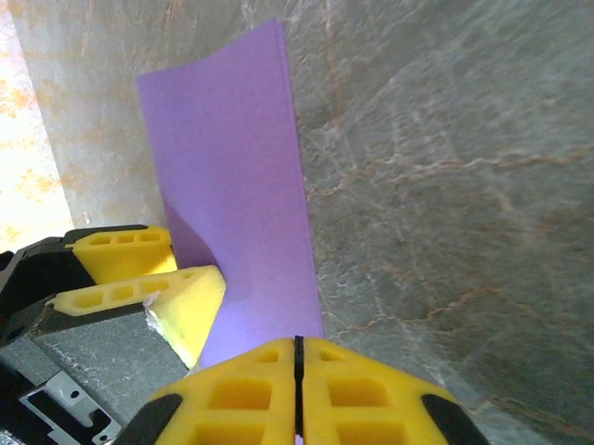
Operator: i need the depth for pixel column 501, row 64
Answer in mm. Digits only.
Robot: 64
Operator: For this photo, is pixel column 36, row 306 or pixel column 399, row 214 closer to the camera?
Robot: pixel column 399, row 214
Operator: Say whether pixel column 205, row 48 is located less than 80 mm from the camera that shot this.
Robot: no
Operator: Depth estimate for pixel column 544, row 93, please. Answer in mm. Digits only.
Robot: 60
Operator: How far is pixel column 408, row 217 from where the picture was taken? Answer in mm. Digits only.
Robot: 88
